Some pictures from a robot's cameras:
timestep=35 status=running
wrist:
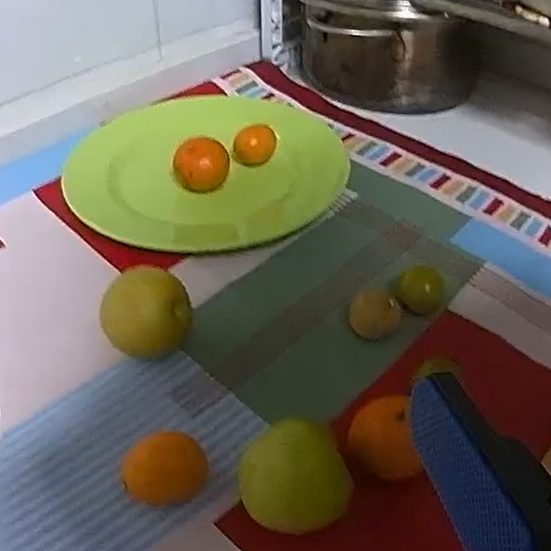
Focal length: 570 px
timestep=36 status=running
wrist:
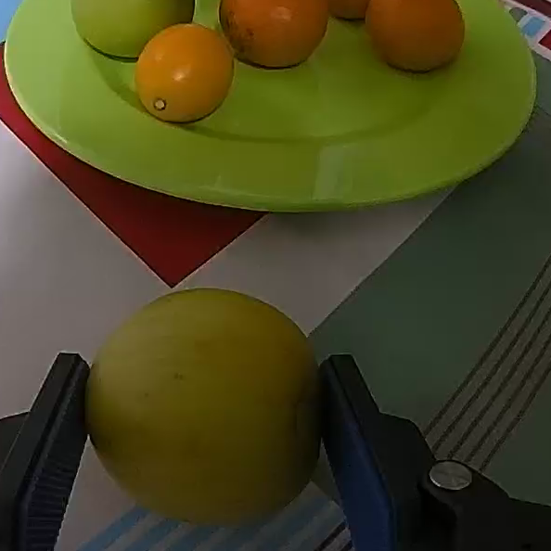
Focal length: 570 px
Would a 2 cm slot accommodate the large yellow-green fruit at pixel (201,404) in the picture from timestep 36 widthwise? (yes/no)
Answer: no
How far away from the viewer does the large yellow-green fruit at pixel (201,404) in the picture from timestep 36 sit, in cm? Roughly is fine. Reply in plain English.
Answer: Estimated at 9 cm.
